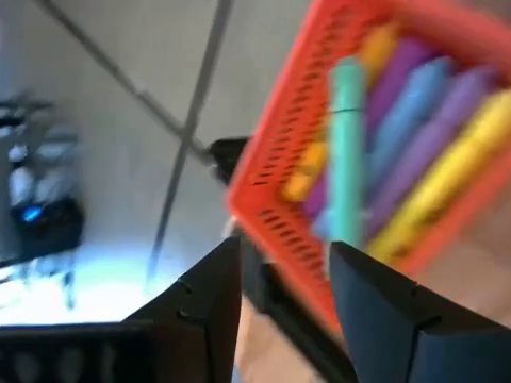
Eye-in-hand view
Query: Poking the red bin at pixel (425, 138) so it moves away from the image's vertical centre line: right or left side?
Result: Left
Query: Which thirds line could the red bin at pixel (425, 138) reach without crossing the centre of the frame: left or right?
Result: Right
